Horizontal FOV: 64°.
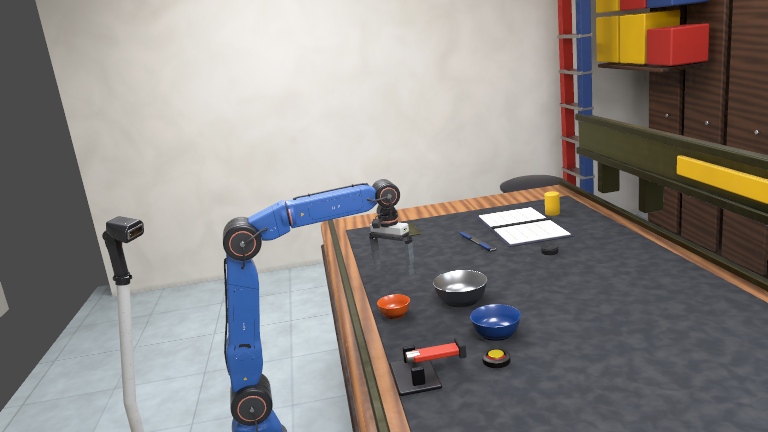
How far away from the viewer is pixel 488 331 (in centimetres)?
185.3

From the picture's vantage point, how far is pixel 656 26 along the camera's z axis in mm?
4076

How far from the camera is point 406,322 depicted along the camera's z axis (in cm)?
206.8

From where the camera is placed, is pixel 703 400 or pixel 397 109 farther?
pixel 397 109

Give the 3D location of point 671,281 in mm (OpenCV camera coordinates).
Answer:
(1000, 228, 2137)

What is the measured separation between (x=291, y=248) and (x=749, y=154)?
3.519 meters

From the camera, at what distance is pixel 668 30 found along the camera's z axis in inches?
150.22

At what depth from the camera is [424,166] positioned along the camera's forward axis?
4.962 m

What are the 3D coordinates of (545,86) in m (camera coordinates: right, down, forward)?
(1.298, -1.041, 4.938)

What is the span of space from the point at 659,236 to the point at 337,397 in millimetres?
1719

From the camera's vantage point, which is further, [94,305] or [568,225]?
[94,305]

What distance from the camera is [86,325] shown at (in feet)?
14.354

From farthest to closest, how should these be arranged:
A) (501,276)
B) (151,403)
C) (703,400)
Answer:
(151,403) > (501,276) > (703,400)

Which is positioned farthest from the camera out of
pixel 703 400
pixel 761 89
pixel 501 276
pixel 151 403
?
pixel 761 89

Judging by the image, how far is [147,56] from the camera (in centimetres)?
442.7

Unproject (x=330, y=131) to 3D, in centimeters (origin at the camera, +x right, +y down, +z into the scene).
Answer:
(-41.5, -65.6, 477.1)

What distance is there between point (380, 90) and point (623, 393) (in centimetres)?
354.9

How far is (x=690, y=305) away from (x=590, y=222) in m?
0.902

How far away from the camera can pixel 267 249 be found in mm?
4946

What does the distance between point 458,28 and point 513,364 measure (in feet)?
11.509

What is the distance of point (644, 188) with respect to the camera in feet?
9.321

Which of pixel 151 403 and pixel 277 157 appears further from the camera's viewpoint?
pixel 277 157

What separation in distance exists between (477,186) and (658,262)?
281.6 cm
